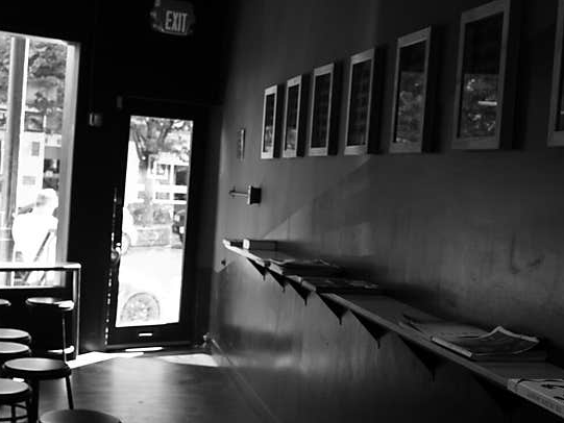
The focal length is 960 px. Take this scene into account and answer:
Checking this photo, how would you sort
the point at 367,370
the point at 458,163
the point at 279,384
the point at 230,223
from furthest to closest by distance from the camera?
the point at 230,223 → the point at 279,384 → the point at 367,370 → the point at 458,163

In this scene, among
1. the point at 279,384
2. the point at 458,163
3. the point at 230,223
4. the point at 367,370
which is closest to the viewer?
the point at 458,163

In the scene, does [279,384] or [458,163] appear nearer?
[458,163]

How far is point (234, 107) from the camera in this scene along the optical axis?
8042 mm

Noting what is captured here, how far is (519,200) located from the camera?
10.1 feet

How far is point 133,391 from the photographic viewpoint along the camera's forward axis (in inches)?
273

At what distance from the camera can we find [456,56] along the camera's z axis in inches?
145

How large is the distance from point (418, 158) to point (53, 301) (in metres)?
4.06

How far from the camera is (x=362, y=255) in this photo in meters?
4.56

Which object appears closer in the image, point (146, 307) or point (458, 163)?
point (458, 163)

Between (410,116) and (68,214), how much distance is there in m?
4.71

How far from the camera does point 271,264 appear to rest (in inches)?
199

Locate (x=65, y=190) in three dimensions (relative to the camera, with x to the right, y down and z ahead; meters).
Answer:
(-1.83, -0.18, 8.12)

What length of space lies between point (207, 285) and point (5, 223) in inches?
74.2

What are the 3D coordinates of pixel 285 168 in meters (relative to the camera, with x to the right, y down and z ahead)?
(0.02, -0.28, 6.19)

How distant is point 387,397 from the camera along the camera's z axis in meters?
3.99

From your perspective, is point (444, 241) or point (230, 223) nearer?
point (444, 241)

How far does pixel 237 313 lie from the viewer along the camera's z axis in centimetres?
740

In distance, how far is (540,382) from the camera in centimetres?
232

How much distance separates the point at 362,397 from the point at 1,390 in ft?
5.50

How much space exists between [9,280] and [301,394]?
3.44 m

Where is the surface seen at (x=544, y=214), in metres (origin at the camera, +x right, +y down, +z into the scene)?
(0.78, 0.01, 2.91)

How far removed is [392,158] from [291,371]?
1862mm
